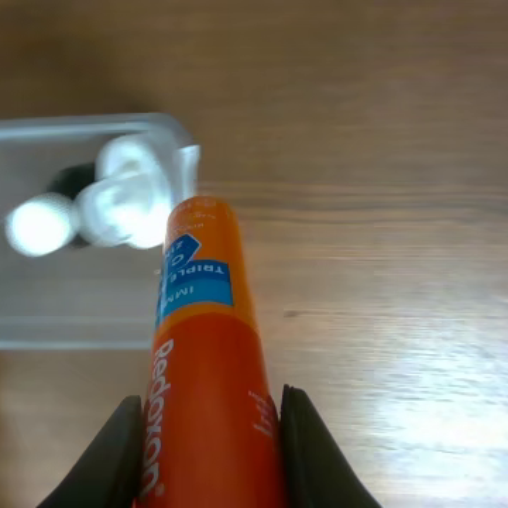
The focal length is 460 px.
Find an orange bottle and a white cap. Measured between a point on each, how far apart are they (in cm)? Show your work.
Orange bottle: pixel (210, 449), depth: about 7.1 cm
White cap: pixel (41, 230), depth: about 24.3 cm
Difference across the image: about 9.2 cm
Depth difference = 24.3 - 7.1 = 17.2 cm
Total distance = sqrt(difference across the image^2 + depth difference^2) = sqrt(9.2^2 + 17.2^2) = 19.5 cm
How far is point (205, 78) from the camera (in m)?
0.321
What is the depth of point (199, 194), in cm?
34.4
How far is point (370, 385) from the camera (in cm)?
36.7
